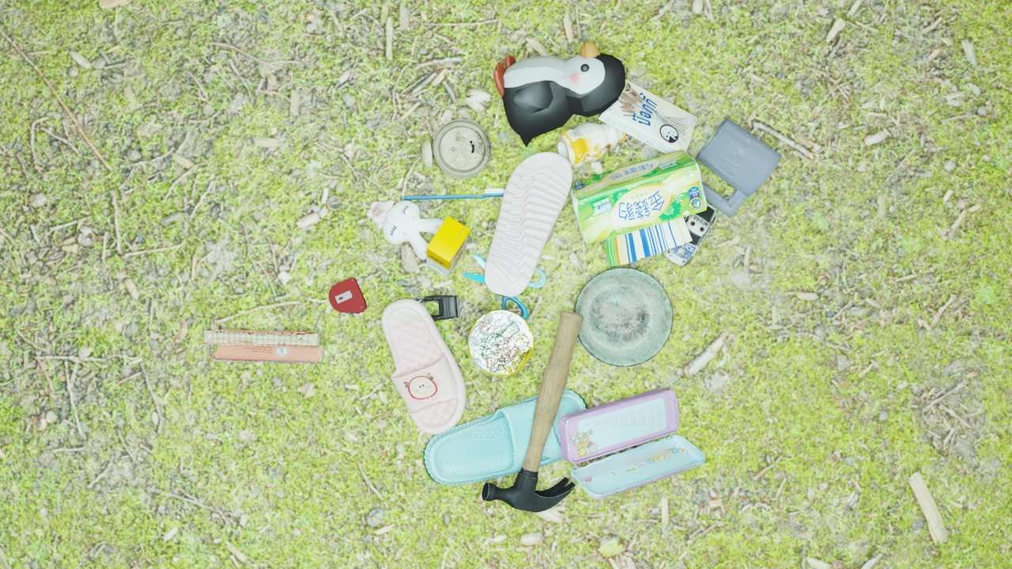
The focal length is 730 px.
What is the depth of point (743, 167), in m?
1.117
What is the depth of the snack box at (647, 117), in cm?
116.0
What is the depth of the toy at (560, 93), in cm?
111.4
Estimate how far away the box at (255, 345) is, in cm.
114.4
